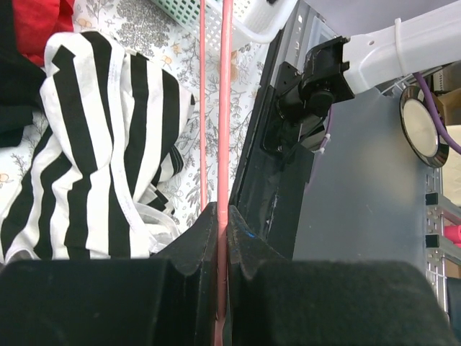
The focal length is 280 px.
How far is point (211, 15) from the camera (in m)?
0.376
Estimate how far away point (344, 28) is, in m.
0.656
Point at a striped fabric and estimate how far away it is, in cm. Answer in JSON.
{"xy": [117, 112], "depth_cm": 28.8}
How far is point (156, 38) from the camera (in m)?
0.424
